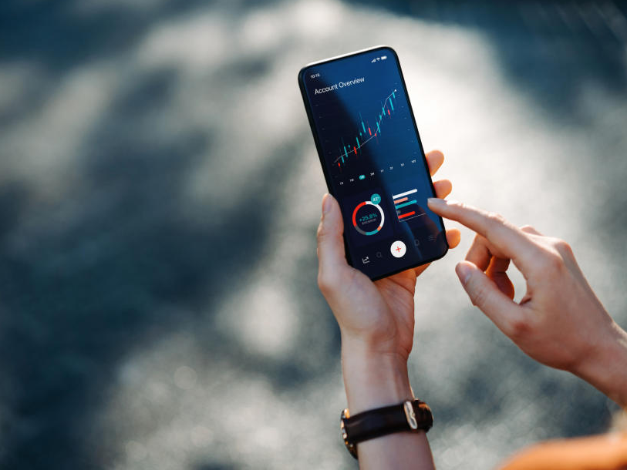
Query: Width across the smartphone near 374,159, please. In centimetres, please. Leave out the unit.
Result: 7.3
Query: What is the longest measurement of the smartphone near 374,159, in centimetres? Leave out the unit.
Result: 16.3
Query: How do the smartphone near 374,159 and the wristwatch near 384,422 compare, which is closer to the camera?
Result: wristwatch
